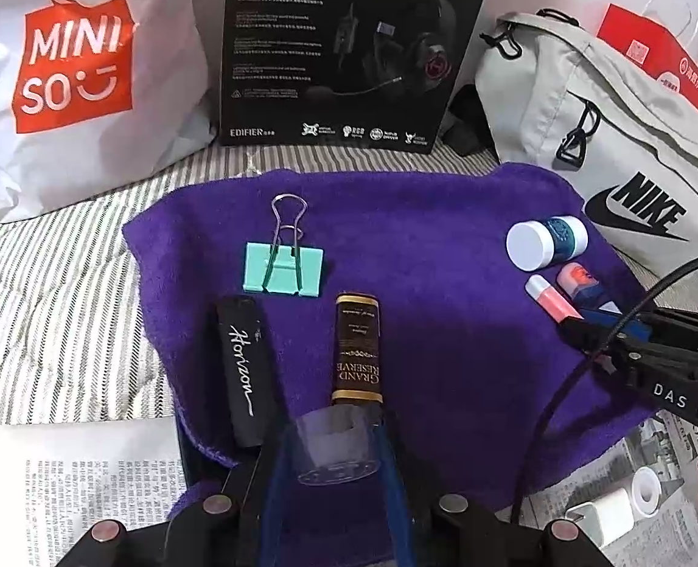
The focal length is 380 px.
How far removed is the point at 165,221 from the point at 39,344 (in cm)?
10.5

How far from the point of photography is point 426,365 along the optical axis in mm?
189

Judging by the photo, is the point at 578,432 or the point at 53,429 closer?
the point at 53,429

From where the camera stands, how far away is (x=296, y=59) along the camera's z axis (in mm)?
267

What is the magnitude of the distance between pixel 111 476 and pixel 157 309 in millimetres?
79

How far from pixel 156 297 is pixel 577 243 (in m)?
0.293

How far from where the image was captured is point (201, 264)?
189mm

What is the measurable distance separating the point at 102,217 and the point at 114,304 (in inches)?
3.61

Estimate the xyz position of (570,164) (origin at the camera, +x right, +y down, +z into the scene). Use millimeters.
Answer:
(204, -118, 293)

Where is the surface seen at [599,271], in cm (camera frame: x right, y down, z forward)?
(21.4, -1.9, 27.0)

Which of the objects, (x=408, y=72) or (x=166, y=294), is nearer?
(x=166, y=294)

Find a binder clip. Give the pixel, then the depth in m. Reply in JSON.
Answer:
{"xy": [285, 275], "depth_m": 0.200}

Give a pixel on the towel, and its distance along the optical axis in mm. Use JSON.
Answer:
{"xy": [431, 257], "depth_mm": 249}

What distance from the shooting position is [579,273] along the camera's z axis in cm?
24.5

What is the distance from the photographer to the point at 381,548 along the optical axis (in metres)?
0.124

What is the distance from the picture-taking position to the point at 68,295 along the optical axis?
184 mm

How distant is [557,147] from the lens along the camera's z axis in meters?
0.293

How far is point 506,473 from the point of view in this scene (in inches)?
6.11

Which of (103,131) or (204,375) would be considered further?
(103,131)
